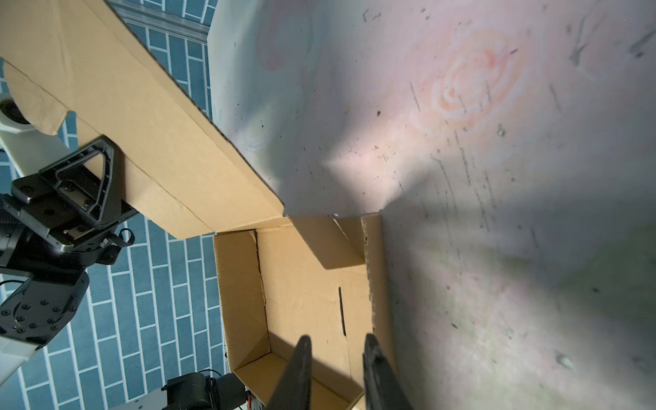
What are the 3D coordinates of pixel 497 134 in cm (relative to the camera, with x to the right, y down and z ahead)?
(7.2, -3.3, 10.1)

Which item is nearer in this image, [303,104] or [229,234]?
[303,104]

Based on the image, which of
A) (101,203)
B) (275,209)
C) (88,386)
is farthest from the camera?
(88,386)

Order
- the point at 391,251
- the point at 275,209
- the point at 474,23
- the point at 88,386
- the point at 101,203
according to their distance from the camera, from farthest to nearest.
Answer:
the point at 88,386 > the point at 101,203 > the point at 275,209 > the point at 391,251 > the point at 474,23

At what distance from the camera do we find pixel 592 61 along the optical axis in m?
0.078

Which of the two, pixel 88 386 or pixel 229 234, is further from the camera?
pixel 88 386

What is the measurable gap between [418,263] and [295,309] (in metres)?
0.157

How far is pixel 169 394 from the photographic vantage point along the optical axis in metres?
0.417

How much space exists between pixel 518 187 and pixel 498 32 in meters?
0.062

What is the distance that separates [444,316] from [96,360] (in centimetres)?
86.7

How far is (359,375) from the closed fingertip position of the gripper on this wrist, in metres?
0.113

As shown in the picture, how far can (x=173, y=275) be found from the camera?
67.1 cm

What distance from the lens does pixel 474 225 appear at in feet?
0.366

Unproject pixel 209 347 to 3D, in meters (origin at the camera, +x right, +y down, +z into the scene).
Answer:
(-0.404, 0.404, 0.748)

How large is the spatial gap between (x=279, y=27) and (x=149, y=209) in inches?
9.49

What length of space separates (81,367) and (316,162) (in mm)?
815

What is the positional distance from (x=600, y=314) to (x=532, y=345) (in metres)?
0.027

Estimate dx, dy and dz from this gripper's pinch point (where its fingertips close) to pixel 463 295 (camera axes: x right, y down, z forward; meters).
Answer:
(0.067, -0.012, 0.024)

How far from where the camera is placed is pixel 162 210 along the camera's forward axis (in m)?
0.251

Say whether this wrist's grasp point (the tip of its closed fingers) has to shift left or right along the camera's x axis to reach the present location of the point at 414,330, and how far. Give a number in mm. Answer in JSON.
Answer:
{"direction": "right", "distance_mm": 51}

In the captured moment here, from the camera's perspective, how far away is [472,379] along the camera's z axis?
11.8 centimetres

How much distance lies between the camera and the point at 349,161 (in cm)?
18.2

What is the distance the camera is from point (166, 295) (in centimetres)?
66.5

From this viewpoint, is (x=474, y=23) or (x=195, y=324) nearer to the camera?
(x=474, y=23)

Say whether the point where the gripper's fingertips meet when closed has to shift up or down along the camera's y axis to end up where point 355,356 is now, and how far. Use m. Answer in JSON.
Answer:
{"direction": "down", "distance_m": 0.055}

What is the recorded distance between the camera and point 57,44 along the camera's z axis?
140 mm

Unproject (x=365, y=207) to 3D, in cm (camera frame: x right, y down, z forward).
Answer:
(2.4, -0.4, 17.1)
